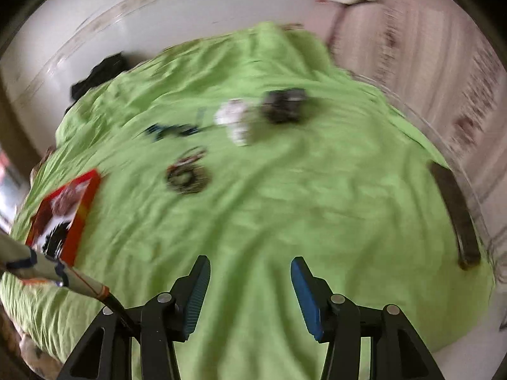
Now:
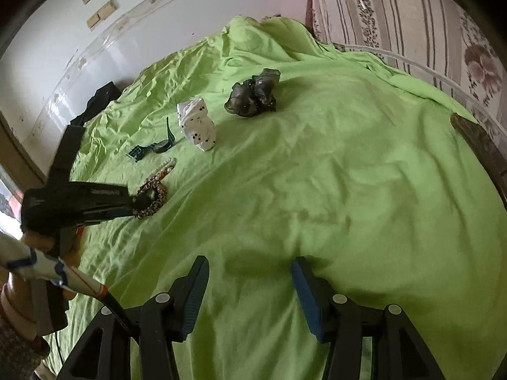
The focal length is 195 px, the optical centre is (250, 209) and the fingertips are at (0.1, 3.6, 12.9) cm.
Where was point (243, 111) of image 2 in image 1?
[273, 117]
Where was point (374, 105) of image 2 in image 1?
[376, 139]
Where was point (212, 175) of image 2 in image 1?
[256, 171]
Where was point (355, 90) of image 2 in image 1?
[364, 122]
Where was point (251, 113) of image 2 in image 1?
[278, 121]
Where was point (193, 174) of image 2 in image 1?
[232, 166]
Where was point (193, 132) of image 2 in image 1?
[241, 130]
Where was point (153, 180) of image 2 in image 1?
[185, 163]
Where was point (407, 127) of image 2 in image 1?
[397, 160]
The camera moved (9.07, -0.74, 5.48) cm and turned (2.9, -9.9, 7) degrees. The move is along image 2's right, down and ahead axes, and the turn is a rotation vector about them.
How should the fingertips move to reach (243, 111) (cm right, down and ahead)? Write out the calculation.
Same point in image 1: (273, 117)
Lens distortion: small
Corrected for the turn = (273, 117) rotated by (-2.9, 9.9, -7) degrees = (296, 122)
Shift in x = 296 - 243 = 53 px
Pixels from centre = 296 - 250 = 46 px
Depth = (focal length * move right - pixels from centre * move ahead) / shift = (195 * 9.07 - 46 * 5.48) / 53 = (1768.65 - 252.08) / 53 = 1516.57 / 53 = 28.6 cm
Right of the camera: about -1.0 cm
Down from the camera: about -15.8 cm
Offset = (right, down, depth) - fingertips = (-1.0, -15.8, 28.6) - (0.1, 3.6, 12.9) = (-1.1, -19.4, 15.7) cm
Is that point where the fingertips would close? no
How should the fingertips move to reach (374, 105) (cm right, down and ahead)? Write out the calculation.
Same point in image 1: (376, 139)
Lens distortion: too large to triangulate
Depth by eye: about 17.8 cm
Right of the camera: about 15.3 cm
Down from the camera: about -12.7 cm
Offset = (right, down, depth) - fingertips = (15.3, -12.7, 17.8) - (0.1, 3.6, 12.9) = (15.2, -16.3, 4.9) cm
Is that point where the fingertips would close? no
